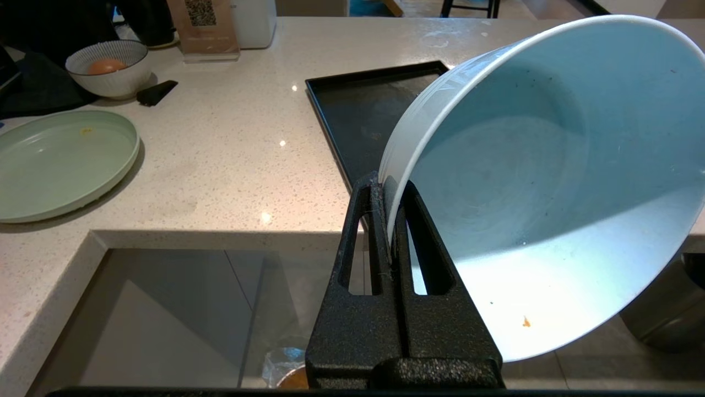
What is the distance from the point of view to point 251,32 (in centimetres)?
66.0

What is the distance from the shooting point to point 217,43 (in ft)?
2.132

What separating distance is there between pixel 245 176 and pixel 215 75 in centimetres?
27.1

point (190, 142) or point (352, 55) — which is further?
point (352, 55)

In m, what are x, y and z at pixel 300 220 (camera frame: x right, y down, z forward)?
(-0.060, 0.018, 0.416)

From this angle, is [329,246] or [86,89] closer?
[329,246]

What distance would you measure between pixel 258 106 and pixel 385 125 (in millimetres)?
207

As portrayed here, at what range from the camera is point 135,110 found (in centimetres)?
55.3

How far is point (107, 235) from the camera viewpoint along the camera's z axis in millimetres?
408

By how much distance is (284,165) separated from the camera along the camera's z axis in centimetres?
47.7

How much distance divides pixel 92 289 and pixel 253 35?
1.638 feet

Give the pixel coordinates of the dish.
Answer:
(550, 182)

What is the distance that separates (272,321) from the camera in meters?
1.179

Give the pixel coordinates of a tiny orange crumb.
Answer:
(526,322)

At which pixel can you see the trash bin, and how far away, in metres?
(284, 372), 0.803 metres

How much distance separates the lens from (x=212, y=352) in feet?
2.589

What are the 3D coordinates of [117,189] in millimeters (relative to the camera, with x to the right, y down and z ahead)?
(-292, -20, 441)

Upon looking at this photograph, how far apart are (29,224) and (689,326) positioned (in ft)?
5.022

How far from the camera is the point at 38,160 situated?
46.3 centimetres

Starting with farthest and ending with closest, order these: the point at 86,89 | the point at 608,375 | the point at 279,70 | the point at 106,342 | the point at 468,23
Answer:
1. the point at 608,375
2. the point at 468,23
3. the point at 279,70
4. the point at 86,89
5. the point at 106,342
